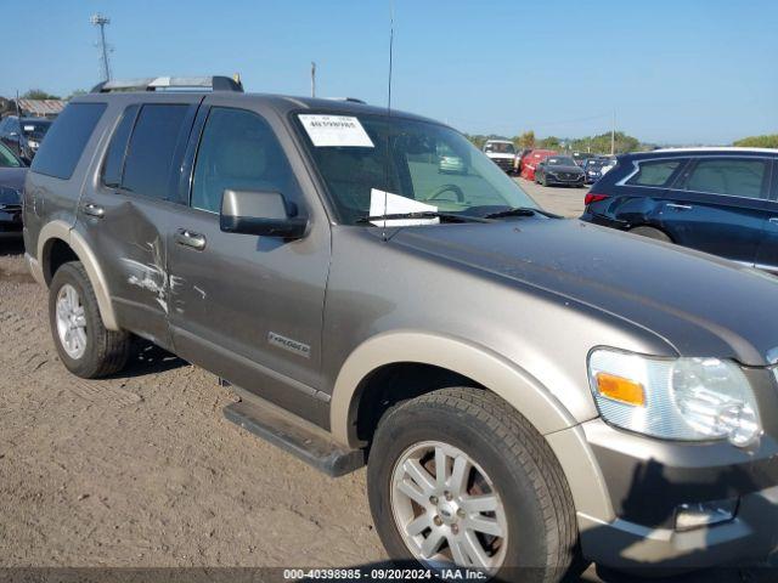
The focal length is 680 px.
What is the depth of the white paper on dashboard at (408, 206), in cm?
305.7
